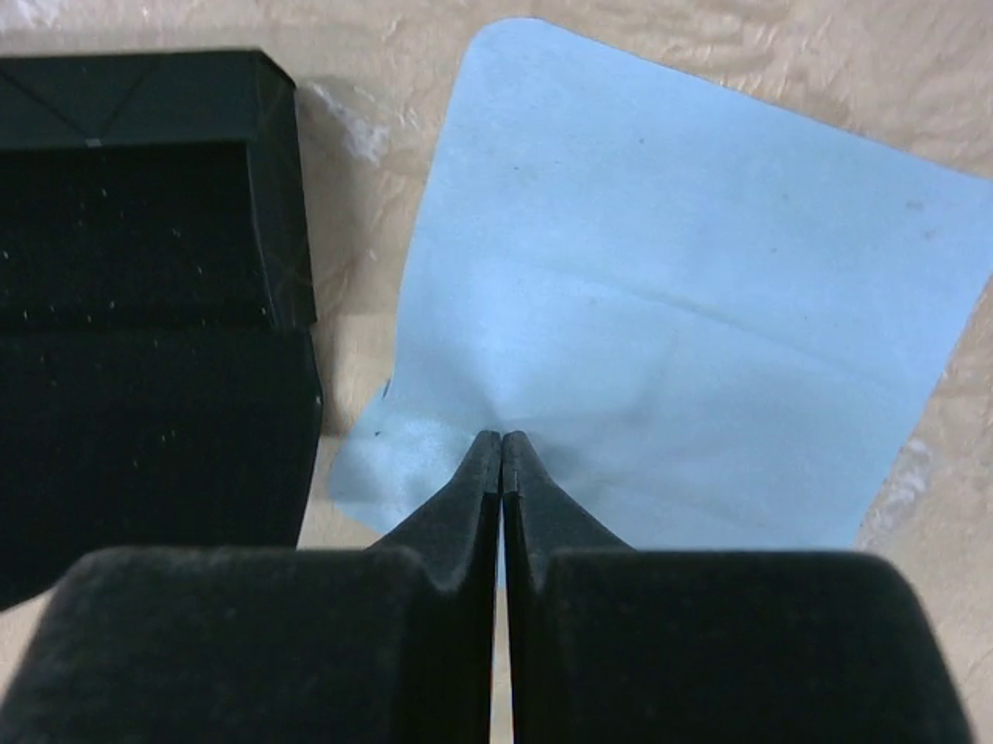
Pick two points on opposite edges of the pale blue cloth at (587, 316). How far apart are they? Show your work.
Actual span ≈ 13.4 cm
Endpoints: (407, 260), (918, 420)
Span in the image = √((918 - 407)² + (420 - 260)²) = 535 px
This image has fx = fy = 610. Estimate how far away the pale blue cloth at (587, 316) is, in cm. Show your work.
Distance from the camera = focal length × actual span / span in the image = 610 × 13.4 / 535 = 15.3 cm
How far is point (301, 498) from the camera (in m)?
0.142
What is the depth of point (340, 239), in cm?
14.1
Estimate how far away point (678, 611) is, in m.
0.032
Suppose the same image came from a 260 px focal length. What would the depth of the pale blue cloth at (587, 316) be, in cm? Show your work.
Distance from the camera = focal length × actual span / span in the image = 260 × 13.4 / 535 = 6.5 cm
